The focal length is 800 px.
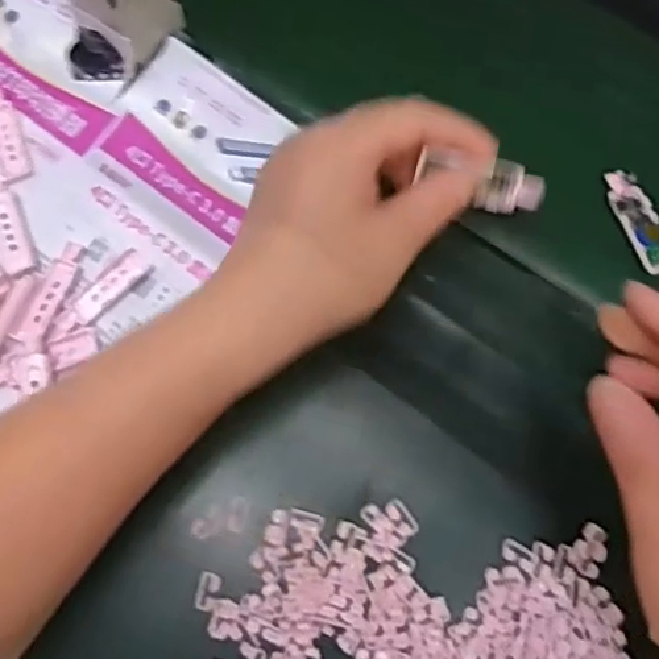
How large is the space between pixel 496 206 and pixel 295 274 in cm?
10.1

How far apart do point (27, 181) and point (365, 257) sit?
207mm

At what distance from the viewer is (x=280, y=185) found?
0.305 metres

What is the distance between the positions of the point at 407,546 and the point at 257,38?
13.25 inches

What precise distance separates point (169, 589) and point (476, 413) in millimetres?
159

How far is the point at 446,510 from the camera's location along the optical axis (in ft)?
1.236

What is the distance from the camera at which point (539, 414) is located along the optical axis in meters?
0.384

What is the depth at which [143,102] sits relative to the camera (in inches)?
16.10

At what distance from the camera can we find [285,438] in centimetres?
38.1

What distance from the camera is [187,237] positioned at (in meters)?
0.400

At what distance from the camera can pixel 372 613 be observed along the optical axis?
14.43 inches

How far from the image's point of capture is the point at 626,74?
0.461 meters

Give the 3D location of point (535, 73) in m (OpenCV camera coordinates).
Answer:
(0.130, -0.163, 0.495)

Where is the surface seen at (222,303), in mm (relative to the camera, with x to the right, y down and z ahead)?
(-41, -11, 303)

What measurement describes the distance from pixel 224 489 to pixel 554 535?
0.146m

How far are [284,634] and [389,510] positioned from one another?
6.8cm

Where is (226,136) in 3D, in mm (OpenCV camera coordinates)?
(-55, -102, 408)

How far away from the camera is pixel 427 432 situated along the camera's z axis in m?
0.386

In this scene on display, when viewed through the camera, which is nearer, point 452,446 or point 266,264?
point 266,264
